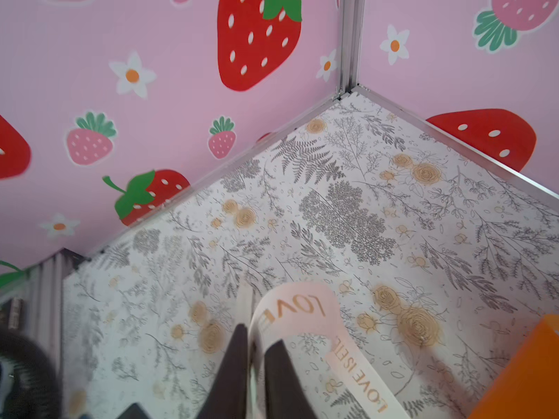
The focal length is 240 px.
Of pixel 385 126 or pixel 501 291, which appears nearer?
pixel 501 291

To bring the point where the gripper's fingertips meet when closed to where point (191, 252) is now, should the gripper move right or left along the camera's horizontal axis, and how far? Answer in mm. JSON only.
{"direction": "left", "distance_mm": 144}

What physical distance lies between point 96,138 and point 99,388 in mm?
357

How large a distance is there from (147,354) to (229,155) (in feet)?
1.270

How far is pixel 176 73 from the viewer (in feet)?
1.209

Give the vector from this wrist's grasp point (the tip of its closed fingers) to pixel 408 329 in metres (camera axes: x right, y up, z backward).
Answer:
(0.163, -0.085, -0.208)

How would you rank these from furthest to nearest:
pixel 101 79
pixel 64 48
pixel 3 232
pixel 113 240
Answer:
pixel 113 240 → pixel 3 232 → pixel 101 79 → pixel 64 48

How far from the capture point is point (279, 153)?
482 mm

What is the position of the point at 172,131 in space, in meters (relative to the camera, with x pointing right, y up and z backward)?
(-0.205, 0.138, -0.425)

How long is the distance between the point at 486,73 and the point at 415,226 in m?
0.226

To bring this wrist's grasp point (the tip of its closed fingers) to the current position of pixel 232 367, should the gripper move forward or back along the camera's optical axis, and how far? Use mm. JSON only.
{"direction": "back", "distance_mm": 25}

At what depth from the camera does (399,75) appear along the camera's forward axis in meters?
0.470

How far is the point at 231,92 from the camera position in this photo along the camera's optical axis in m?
0.443

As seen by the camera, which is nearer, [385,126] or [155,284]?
[155,284]

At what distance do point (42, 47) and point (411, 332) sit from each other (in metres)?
0.561

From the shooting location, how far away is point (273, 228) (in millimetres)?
400

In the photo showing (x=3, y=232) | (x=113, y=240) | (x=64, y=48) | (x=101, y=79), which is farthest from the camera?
(x=113, y=240)

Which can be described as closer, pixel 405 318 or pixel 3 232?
pixel 405 318

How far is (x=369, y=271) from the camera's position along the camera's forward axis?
34.3cm

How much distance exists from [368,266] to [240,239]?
19.9cm

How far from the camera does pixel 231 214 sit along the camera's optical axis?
1.400 ft

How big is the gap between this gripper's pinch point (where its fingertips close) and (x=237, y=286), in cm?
27.8

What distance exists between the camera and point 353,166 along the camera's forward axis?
1.424 ft

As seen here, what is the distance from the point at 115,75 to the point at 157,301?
33.4 cm

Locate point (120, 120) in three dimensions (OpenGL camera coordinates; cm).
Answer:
(-26.6, 13.9, -36.4)

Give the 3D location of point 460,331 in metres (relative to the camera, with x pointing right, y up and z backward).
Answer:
(0.204, -0.130, -0.295)

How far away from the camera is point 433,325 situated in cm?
30.1
